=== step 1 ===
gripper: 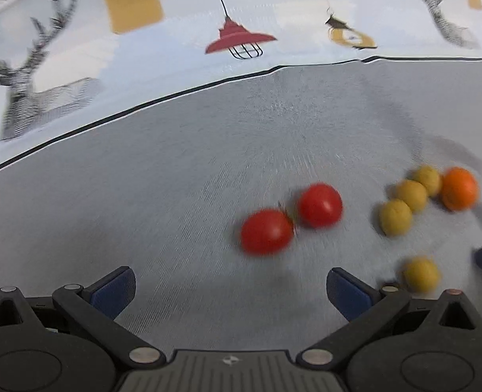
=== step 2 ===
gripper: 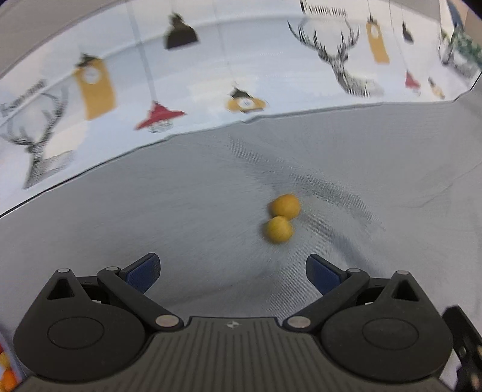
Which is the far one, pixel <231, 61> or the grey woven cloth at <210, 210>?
The more distant is pixel <231, 61>.
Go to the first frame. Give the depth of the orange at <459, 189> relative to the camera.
Looks like 190 mm.
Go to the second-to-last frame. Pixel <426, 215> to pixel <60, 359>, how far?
I get 245 mm.
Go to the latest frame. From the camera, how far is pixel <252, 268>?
I'd say 192 mm.
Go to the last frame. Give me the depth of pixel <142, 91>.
Looks like 320 mm.
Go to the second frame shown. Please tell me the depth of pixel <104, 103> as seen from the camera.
Somewhere near 308 mm.
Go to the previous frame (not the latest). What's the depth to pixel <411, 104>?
Pixel <411, 104> sits about 250 mm away.
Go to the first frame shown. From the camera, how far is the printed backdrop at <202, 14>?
284 mm, roughly.
